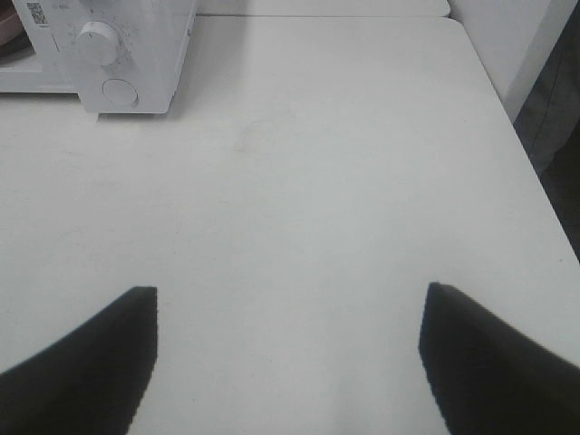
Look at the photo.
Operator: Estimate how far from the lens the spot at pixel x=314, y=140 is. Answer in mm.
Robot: approx. 506mm
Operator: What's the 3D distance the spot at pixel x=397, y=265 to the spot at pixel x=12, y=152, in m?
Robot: approx. 0.42m
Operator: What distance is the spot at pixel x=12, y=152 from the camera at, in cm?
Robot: approx. 49cm
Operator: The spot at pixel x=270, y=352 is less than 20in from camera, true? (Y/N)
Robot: Y
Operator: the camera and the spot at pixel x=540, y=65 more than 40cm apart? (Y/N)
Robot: Y
